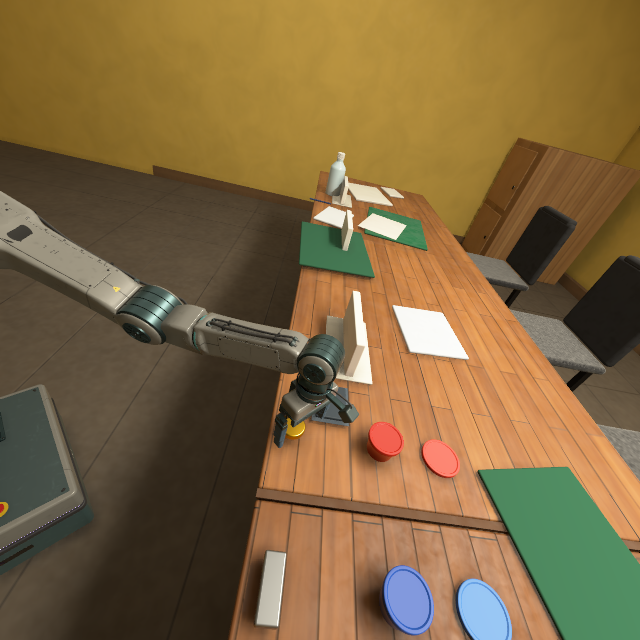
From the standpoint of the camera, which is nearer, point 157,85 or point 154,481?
point 154,481

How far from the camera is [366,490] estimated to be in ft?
2.097

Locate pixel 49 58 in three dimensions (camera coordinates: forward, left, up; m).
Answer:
(3.281, 2.891, 2.795)

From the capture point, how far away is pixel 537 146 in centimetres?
313.4

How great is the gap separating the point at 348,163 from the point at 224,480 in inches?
144.22

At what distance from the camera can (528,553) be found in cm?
59.9

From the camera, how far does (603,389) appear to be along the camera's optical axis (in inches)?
93.61

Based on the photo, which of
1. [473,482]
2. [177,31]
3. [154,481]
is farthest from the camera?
[177,31]

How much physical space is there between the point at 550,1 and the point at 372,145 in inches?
76.12

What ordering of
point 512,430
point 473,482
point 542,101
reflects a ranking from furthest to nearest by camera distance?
1. point 542,101
2. point 512,430
3. point 473,482

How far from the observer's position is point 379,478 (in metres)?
0.665

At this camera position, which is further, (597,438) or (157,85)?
(157,85)

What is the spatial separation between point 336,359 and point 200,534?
3.542 feet

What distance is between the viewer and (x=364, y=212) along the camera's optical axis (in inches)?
82.25

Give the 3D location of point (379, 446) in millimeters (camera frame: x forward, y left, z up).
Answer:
(666, -129, -274)

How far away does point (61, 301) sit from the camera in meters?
1.910

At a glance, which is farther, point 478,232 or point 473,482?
point 478,232

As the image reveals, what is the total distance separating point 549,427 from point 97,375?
1922 millimetres

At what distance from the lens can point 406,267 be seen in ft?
5.049

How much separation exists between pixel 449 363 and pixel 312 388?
654 millimetres

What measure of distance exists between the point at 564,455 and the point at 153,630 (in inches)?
51.39

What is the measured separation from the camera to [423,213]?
2.378 metres

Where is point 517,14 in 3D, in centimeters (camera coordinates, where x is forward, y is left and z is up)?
(292.0, -187.9, 290.6)
